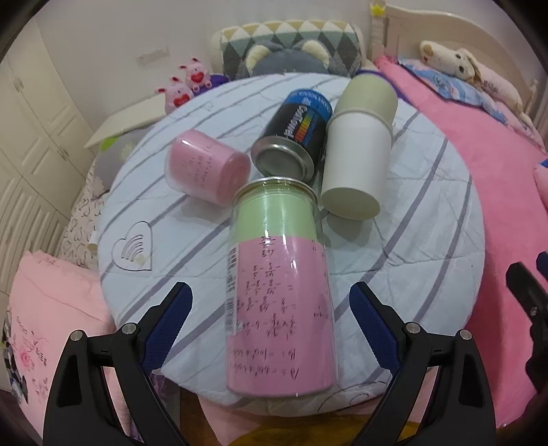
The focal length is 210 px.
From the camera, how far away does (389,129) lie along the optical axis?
16.8 cm

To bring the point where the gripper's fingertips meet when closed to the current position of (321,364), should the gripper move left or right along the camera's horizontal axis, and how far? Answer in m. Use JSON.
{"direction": "right", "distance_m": 0.027}

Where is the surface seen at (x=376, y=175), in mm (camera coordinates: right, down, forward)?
(87, -41, 153)

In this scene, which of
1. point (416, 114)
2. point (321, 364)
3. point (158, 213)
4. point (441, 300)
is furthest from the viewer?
point (416, 114)

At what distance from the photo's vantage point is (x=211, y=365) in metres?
0.139

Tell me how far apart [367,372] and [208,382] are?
12.7cm

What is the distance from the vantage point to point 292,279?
0.109 m

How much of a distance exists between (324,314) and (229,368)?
0.200 ft

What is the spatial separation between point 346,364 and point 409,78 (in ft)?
3.767

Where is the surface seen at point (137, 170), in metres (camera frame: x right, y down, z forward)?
(-0.205, -0.085, 0.275)

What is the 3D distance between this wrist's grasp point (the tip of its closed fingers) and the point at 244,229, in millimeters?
36

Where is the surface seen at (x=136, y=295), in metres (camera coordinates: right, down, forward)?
(-0.134, 0.071, 0.175)

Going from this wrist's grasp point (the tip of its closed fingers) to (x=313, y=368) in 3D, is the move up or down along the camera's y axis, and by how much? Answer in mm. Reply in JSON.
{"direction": "down", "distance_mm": 35}

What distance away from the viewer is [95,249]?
73.5cm

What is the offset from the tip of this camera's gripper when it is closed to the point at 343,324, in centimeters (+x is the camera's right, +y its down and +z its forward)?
(5.8, 4.2, 1.3)

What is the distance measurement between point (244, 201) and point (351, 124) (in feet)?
0.399

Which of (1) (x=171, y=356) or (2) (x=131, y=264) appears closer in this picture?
(1) (x=171, y=356)

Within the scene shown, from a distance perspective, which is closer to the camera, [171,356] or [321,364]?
[321,364]

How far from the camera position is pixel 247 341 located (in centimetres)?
9.4

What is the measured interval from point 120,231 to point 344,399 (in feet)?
0.973

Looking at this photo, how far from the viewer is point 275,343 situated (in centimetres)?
9.0

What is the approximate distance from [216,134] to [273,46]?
0.758 m

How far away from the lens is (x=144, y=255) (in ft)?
0.645

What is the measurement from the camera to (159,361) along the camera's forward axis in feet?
0.217

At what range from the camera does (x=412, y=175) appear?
0.204 metres

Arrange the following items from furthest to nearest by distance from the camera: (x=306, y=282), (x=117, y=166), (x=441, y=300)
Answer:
1. (x=117, y=166)
2. (x=441, y=300)
3. (x=306, y=282)

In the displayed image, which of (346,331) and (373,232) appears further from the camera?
(373,232)
